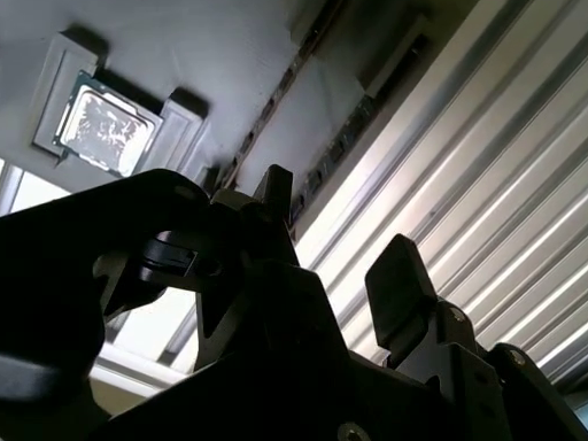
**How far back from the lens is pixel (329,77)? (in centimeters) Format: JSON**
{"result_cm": 20.3}

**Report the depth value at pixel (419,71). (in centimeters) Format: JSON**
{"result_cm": 20.4}

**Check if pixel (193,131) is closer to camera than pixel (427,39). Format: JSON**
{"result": false}

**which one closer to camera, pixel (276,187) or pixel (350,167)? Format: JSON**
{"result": "pixel (276,187)"}

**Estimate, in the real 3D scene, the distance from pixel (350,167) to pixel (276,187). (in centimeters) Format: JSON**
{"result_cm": 9.5}

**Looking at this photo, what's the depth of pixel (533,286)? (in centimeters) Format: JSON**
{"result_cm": 26.7}

